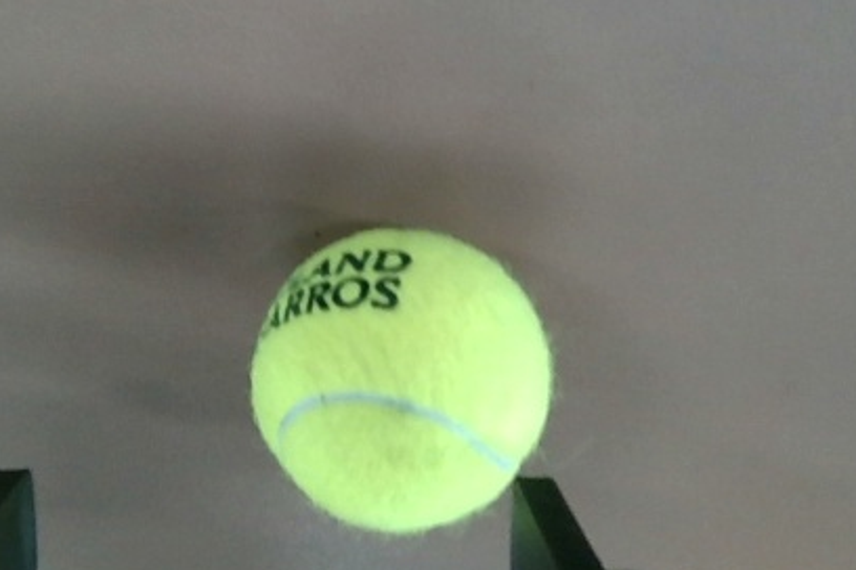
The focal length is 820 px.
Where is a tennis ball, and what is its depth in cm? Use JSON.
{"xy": [401, 374], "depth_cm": 15.7}
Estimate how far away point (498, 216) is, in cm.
20.9
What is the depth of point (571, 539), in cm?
12.4
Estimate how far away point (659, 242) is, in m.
0.21
